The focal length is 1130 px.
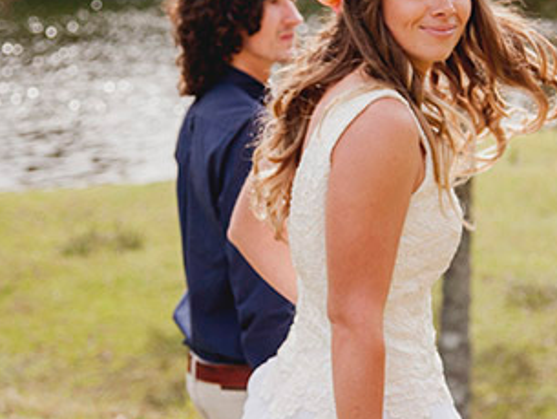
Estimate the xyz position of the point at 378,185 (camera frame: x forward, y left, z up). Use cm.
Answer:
(218, -19, 5)

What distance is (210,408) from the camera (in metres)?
3.48

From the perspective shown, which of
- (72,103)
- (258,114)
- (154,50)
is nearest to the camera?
(258,114)

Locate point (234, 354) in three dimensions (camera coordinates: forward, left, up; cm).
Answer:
(335, 13, -42)

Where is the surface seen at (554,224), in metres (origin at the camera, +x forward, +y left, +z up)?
(13.51, -3.32, -0.18)

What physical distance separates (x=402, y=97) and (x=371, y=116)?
0.10 meters

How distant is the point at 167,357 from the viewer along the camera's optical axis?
10069mm

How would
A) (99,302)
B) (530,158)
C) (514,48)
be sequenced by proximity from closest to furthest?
1. (514,48)
2. (99,302)
3. (530,158)

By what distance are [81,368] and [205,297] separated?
671 cm

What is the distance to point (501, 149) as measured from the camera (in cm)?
285

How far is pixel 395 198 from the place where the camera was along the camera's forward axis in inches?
86.2

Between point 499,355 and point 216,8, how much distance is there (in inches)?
281

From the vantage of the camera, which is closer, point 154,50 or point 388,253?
point 388,253

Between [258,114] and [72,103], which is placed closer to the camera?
[258,114]

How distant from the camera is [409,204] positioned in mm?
2265

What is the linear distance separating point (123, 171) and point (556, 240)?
8.96 metres

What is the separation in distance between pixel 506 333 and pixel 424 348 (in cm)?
824

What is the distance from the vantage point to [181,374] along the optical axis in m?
9.64

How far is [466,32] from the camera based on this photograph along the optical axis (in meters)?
2.61

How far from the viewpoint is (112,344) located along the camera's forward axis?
10.4m

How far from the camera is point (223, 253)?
333cm

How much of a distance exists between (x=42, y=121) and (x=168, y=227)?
9.92 m

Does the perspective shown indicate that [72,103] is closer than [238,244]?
No
